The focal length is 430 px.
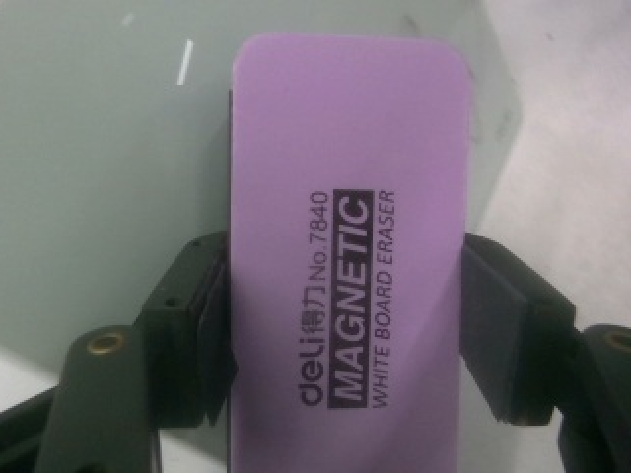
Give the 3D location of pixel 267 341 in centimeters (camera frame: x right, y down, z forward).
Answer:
(-0.9, 1.9, 7.7)

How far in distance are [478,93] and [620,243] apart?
8.7 cm

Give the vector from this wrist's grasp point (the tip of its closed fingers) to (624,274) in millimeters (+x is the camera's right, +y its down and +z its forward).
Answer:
(118, 9, 62)

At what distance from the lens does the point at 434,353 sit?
8.1 cm

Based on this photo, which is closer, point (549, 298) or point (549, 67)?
point (549, 298)

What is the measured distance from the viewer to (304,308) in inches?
3.06

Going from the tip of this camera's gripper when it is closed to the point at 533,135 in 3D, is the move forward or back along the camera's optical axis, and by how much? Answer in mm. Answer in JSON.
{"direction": "forward", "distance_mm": 114}

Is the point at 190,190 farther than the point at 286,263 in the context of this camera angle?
Yes

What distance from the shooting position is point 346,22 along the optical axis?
0.14 m

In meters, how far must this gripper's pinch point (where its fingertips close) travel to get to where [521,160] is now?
0.15

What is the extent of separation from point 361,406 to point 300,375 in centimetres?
1.3

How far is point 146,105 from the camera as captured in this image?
0.322 ft

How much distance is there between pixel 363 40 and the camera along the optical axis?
8.3cm

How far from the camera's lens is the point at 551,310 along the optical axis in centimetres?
6.6

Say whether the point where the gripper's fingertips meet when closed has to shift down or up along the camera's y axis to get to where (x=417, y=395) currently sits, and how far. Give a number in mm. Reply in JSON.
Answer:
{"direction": "down", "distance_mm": 23}

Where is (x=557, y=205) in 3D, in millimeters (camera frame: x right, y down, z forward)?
(110, -14, 199)

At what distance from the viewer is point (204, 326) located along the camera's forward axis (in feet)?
0.22

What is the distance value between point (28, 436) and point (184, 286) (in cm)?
3.1

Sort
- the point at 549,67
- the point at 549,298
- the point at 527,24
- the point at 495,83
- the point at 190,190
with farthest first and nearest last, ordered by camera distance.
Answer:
1. the point at 527,24
2. the point at 549,67
3. the point at 495,83
4. the point at 190,190
5. the point at 549,298

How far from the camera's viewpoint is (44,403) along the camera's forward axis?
0.06 metres

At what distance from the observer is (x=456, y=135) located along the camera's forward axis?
0.08m

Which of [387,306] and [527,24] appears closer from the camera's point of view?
[387,306]

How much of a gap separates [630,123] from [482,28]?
0.09 meters

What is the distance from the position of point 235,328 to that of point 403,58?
61 millimetres

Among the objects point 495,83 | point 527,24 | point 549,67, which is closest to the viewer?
point 495,83

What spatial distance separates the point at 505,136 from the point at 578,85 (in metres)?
0.06

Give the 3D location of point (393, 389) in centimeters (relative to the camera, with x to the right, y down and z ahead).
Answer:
(1.4, 2.8, 7.9)
